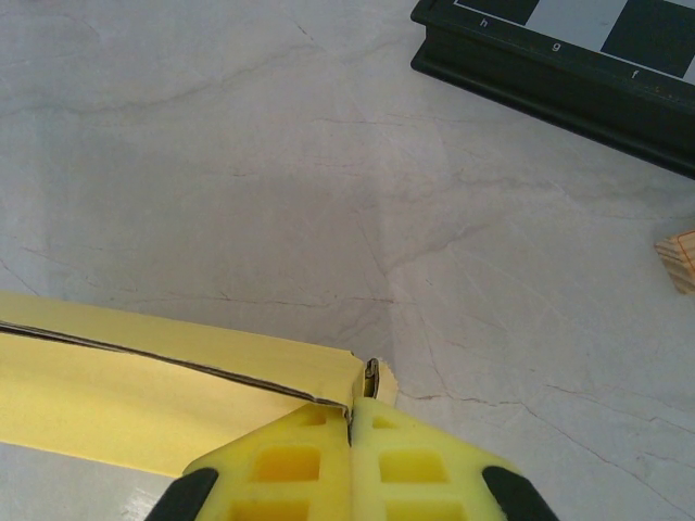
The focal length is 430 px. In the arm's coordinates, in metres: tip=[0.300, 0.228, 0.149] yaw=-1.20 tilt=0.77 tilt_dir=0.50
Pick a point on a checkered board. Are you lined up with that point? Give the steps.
Checkered board: pixel (647, 35)
Going straight down, the gripper lands at: (381, 405)
Gap right in the picture ≈ 0.140 m
Gap up in the picture ≈ 0.175 m
Picture right, in the arm's axes = (cos(yaw), sin(yaw)) = (cos(-1.20), sin(-1.20)) = (0.362, -0.932)
Picture up, in the arm's axes = (-sin(yaw), cos(yaw)) = (0.932, 0.362)
Move = gap right × picture right + gap up × picture up = 0.140 × (0.362, -0.932) + 0.175 × (0.932, 0.362) = (0.214, -0.067) m
New position = tip + move = (0.300, 0.228) + (0.214, -0.067) = (0.514, 0.161) m
Length of the move = √(0.214² + (-0.067)²) = 0.224 m
Lined up (within 0.02 m)? 0.224 ≥ 0.02, so no
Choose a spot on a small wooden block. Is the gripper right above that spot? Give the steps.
Small wooden block: pixel (677, 250)
Going straight down, the gripper lands at: (381, 405)
Gap right in the picture ≈ 0.151 m
Gap up in the picture ≈ 0.073 m
Picture right, in the arm's axes = (cos(yaw), sin(yaw)) = (cos(-1.20), sin(-1.20)) = (0.362, -0.932)
Picture up, in the arm's axes = (-sin(yaw), cos(yaw)) = (0.932, 0.362)
Move = gap right × picture right + gap up × picture up = 0.151 × (0.362, -0.932) + 0.073 × (0.932, 0.362) = (0.123, -0.114) m
New position = tip + move = (0.300, 0.228) + (0.123, -0.114) = (0.423, 0.114) m
Length of the move = √(0.123² + (-0.114)²) = 0.168 m
Lined up (within 0.02 m)? 0.168 ≥ 0.02, so no
